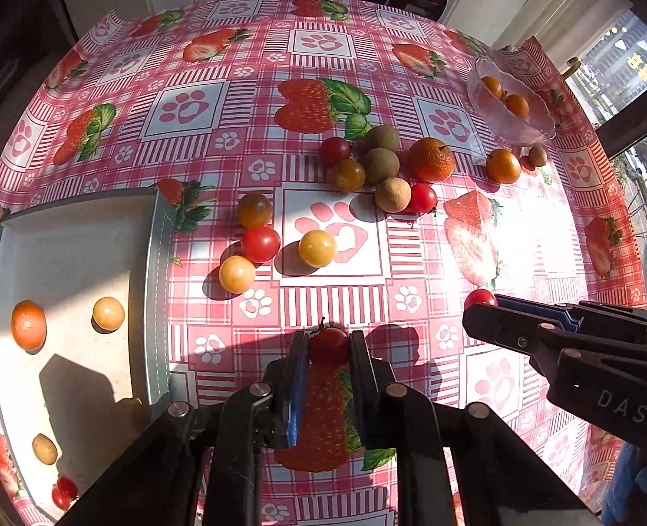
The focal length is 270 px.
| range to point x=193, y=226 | 168 millimetres |
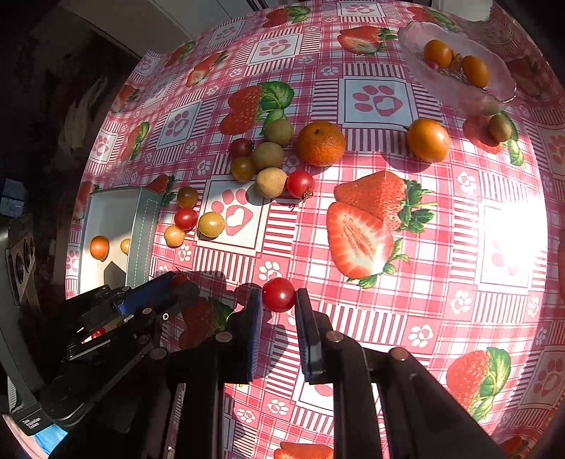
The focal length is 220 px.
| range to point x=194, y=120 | 243 millimetres |
